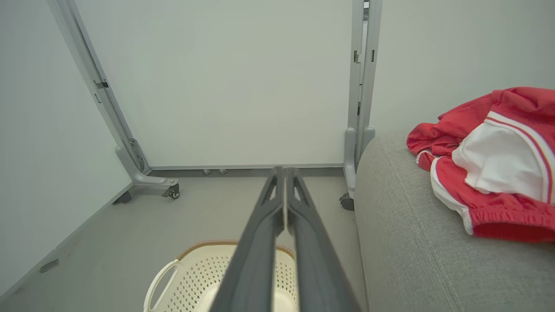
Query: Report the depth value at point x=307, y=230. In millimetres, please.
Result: 71 mm
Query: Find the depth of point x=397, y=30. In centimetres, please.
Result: 62.5 cm
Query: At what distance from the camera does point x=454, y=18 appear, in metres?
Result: 0.585 m
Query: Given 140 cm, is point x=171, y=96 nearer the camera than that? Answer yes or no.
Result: yes
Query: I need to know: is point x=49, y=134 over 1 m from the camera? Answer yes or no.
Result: no
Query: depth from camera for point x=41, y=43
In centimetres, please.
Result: 60.0 cm
